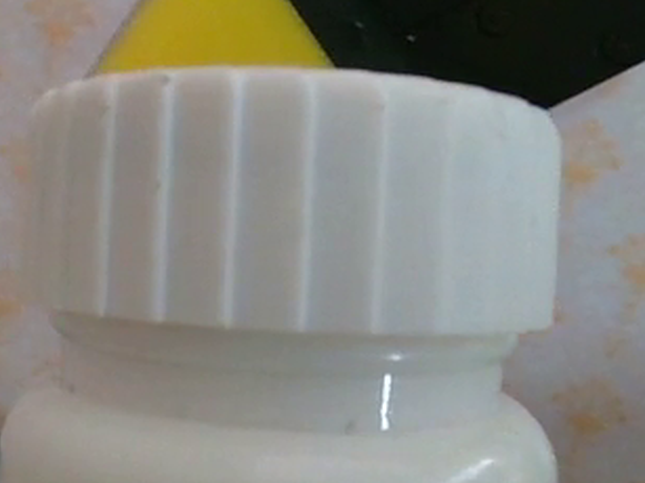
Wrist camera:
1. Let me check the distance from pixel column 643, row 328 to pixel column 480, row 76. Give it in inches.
~21.4 inches
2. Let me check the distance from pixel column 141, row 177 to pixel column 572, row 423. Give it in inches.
~26.2 inches
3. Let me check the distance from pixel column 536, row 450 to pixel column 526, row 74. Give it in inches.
~4.2 inches
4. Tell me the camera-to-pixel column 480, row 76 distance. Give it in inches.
~6.2 inches
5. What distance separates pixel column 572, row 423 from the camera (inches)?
~26.2 inches
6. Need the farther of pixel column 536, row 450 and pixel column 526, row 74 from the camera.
pixel column 526, row 74
